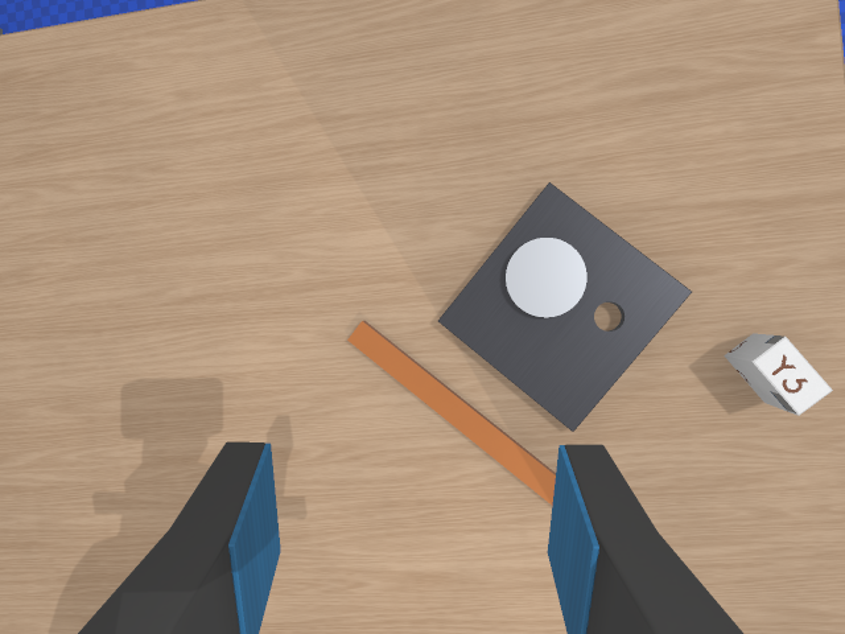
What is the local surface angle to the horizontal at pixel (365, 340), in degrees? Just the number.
0
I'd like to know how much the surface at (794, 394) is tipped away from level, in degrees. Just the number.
1
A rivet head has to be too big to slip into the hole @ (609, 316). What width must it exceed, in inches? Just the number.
0.7
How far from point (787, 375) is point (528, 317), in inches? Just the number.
5.6
